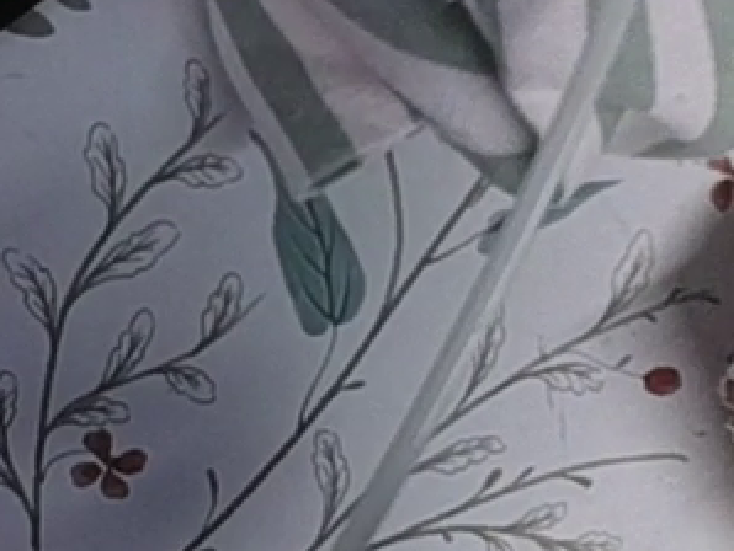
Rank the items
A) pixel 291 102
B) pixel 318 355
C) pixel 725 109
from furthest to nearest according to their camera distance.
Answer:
pixel 318 355, pixel 291 102, pixel 725 109

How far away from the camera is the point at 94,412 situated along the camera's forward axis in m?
0.134

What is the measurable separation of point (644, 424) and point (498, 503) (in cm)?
3.1

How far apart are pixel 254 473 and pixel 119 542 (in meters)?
0.026

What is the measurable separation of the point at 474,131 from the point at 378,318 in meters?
0.047

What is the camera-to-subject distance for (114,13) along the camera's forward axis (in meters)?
0.134

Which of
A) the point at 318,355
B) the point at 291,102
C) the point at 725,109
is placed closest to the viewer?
the point at 725,109

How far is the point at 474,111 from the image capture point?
103mm

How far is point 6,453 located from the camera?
132 mm

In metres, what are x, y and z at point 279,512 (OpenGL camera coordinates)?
(-0.014, -0.041, -0.140)

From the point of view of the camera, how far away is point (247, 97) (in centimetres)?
12.5

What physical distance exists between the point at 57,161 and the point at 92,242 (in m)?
0.015

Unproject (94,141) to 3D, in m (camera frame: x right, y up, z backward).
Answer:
(-0.045, 0.022, -0.134)

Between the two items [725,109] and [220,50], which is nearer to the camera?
[725,109]

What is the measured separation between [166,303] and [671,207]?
94 mm

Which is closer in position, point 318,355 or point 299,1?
point 299,1

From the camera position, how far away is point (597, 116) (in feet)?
0.326

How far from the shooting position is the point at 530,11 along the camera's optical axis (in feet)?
0.272

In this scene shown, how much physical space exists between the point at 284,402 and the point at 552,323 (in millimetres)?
49

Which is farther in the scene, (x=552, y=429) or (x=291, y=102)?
(x=552, y=429)

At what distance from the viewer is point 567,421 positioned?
149 millimetres

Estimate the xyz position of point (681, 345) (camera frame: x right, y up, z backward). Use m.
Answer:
(0.060, -0.014, -0.153)

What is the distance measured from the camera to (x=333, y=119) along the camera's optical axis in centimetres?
11.6
